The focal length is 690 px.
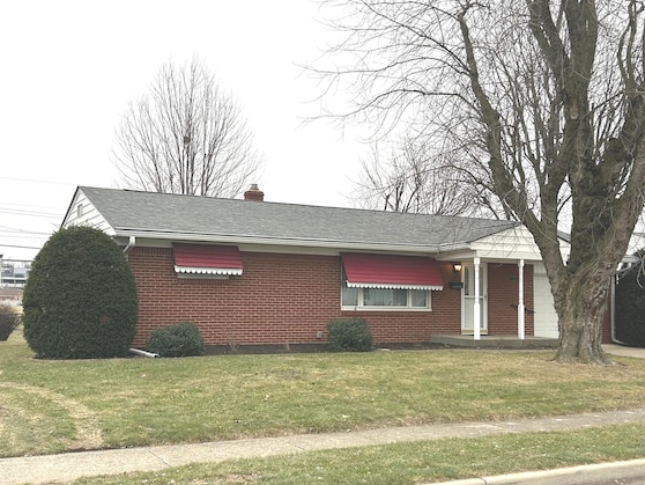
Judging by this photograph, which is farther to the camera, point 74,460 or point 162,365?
point 162,365

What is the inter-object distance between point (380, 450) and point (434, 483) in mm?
1268

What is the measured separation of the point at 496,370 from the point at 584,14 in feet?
24.1

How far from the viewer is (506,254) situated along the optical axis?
63.7 feet

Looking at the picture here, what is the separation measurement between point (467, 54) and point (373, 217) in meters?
7.65

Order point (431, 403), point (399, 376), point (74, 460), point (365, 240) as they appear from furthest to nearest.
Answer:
point (365, 240) → point (399, 376) → point (431, 403) → point (74, 460)

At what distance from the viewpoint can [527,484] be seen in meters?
6.54

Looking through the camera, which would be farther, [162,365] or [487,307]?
[487,307]

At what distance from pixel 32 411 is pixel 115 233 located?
6988 mm

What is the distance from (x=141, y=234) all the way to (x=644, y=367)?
11474mm

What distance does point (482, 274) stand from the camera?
2089cm

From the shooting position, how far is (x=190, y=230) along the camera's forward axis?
53.3 feet

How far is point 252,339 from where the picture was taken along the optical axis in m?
17.5

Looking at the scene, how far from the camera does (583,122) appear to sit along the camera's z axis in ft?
47.2

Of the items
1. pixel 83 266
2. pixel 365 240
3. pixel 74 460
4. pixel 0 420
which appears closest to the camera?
pixel 74 460

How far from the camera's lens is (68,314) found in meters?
14.1

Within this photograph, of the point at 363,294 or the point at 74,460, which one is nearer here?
the point at 74,460

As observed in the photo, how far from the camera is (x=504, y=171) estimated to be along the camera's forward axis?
15.5 metres

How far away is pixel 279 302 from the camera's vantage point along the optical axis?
17.9m

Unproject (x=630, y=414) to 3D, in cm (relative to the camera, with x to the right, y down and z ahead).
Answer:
(472, 264, 1049)

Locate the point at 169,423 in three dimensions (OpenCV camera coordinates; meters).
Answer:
(-1.87, 2.21, 8.43)

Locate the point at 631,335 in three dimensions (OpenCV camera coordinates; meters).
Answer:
(9.78, 2.93, 21.69)

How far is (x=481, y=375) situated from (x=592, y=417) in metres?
2.66
